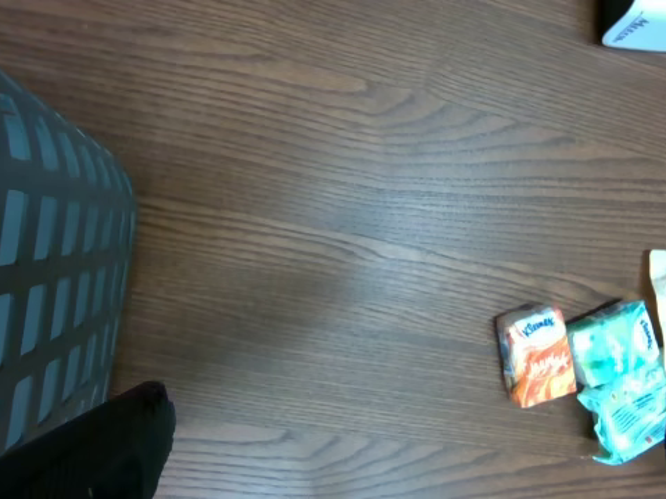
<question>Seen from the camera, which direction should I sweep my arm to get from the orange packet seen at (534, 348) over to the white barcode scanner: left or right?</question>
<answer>right</answer>
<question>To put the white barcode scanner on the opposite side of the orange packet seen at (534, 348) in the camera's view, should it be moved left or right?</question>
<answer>left</answer>
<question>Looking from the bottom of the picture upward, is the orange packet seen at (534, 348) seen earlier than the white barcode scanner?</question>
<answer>yes</answer>
